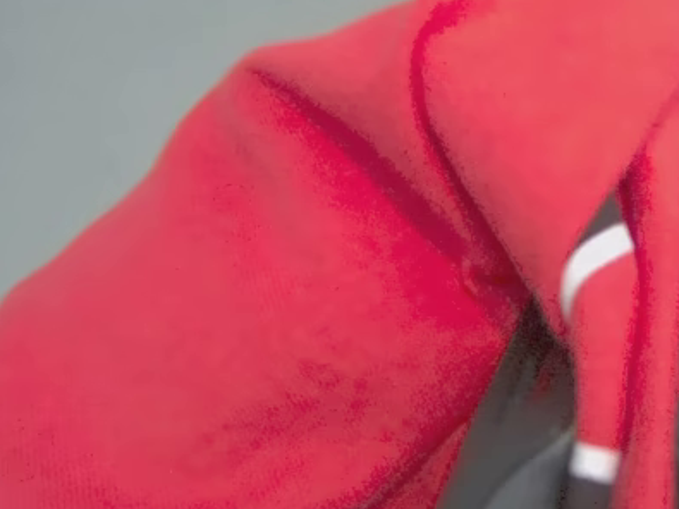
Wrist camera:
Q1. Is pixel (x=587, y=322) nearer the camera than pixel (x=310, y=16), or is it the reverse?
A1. Pixel (x=587, y=322) is the nearer one.

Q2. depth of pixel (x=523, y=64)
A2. The camera is 9.4 cm from pixel (x=523, y=64).

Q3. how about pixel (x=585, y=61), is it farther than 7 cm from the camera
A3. Yes

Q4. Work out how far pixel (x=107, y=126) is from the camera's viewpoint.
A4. Pixel (x=107, y=126) sits about 43.2 cm away.

